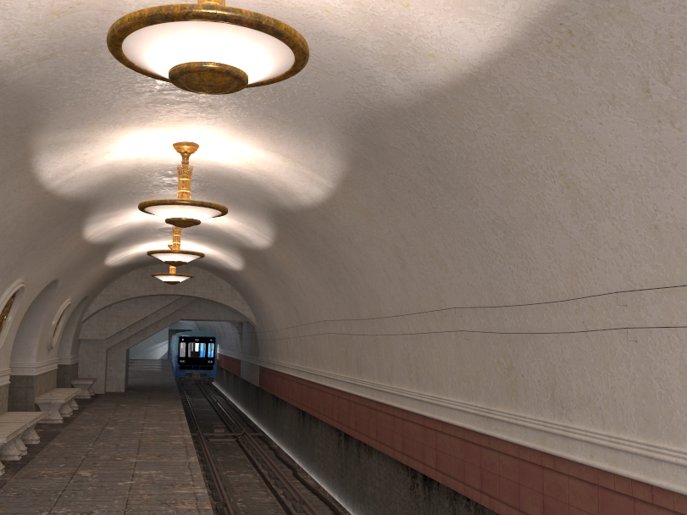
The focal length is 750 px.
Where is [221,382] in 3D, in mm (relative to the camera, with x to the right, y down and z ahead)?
(-6424, 6577, 39249)

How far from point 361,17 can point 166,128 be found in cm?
362

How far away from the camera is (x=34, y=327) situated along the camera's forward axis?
1514cm

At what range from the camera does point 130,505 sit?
8.02 metres

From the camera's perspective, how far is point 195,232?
51.0ft

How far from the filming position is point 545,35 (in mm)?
4033

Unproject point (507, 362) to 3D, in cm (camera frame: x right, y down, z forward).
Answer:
(144, 92, 668)

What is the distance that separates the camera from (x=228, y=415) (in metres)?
26.4

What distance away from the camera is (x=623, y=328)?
4.89 metres

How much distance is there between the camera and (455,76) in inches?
194

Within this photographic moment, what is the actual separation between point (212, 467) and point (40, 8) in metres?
12.3

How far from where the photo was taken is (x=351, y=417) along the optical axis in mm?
12166

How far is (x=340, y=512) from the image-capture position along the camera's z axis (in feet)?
41.0

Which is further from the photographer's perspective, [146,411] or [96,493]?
[146,411]

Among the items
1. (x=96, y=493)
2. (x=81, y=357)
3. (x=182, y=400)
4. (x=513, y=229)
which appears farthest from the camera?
(x=182, y=400)

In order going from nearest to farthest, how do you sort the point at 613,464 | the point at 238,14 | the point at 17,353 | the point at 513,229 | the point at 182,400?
the point at 238,14 → the point at 613,464 → the point at 513,229 → the point at 17,353 → the point at 182,400

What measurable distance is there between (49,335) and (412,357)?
33.6 feet

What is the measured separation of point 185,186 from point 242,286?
1269 centimetres

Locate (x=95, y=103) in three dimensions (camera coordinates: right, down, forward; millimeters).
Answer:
(-2191, -1358, 6546)

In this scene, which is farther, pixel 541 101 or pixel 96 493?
pixel 96 493

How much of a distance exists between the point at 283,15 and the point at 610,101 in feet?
7.18

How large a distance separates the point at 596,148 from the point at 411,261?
3883 millimetres

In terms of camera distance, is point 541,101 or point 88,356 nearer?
point 541,101
